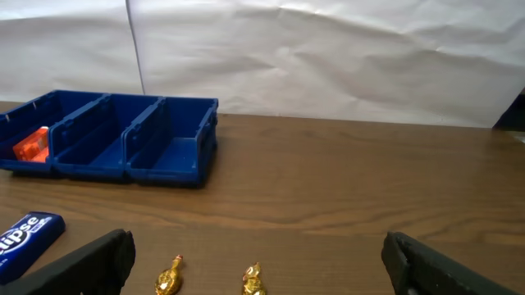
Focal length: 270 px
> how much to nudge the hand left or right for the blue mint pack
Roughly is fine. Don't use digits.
two hundred thirty-three millimetres to the left
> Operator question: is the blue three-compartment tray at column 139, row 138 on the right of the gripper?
nope
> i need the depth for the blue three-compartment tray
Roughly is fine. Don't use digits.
three hundred seventy-five millimetres
